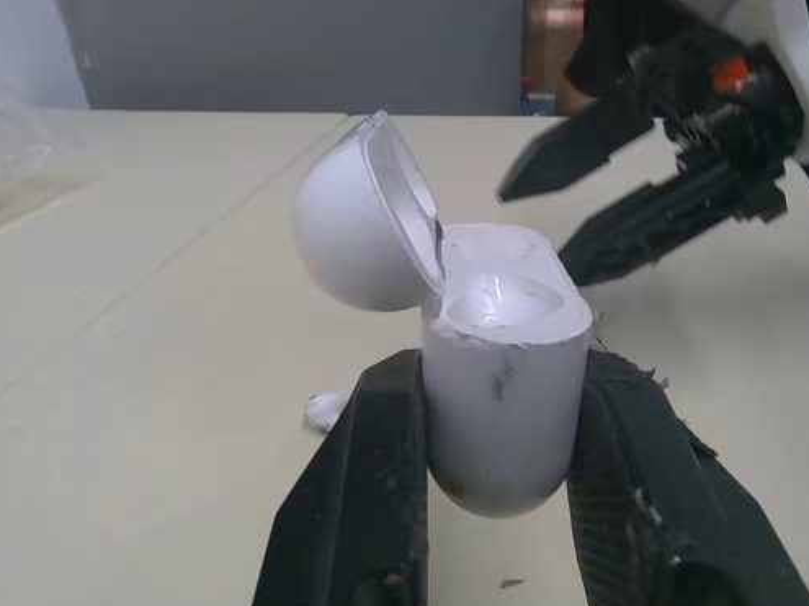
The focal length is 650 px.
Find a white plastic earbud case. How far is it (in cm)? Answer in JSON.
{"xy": [507, 320], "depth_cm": 7.4}
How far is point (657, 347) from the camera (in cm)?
26.9
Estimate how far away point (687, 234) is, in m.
0.227
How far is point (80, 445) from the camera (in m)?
0.249
